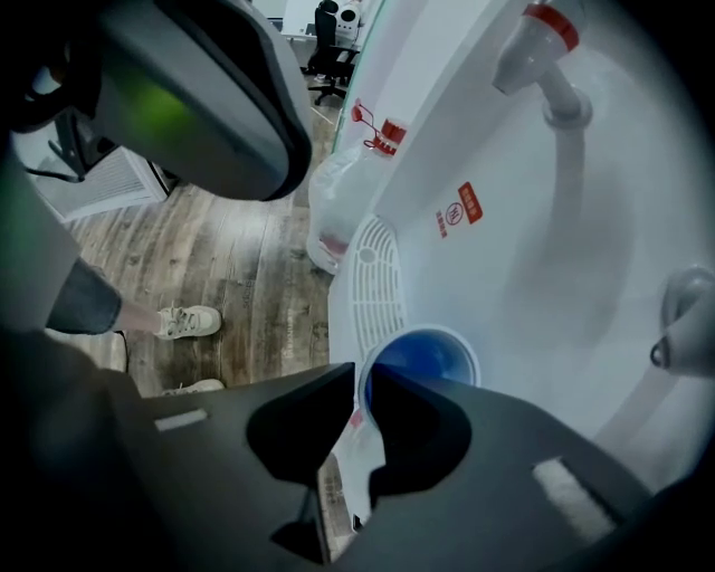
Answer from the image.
Q1. depth from camera for the slotted drip grille at pixel (x=375, y=280)
A. 26.3 cm
B. 37.2 cm
C. 18.5 cm
A1. C.

Q2. depth from camera for the surface at (x=480, y=150)
A. 5.0 cm
B. 8.7 cm
A2. B.

Q3. depth from camera for the surface at (x=324, y=241)
A. 65.0 cm
B. 43.7 cm
C. 29.4 cm
D. 19.8 cm
A3. B.

Q4. depth from camera for the blue cup at pixel (x=430, y=356)
A. 23.2 cm
B. 12.1 cm
A4. B.

Q5. depth from camera for the surface at (x=503, y=187)
A. 7.7 cm
B. 11.7 cm
C. 5.1 cm
D. 17.8 cm
A5. A.

Q6. depth from camera for the surface at (x=504, y=339)
A. 16.5 cm
B. 3.6 cm
C. 1.7 cm
D. 7.7 cm
A6. D.

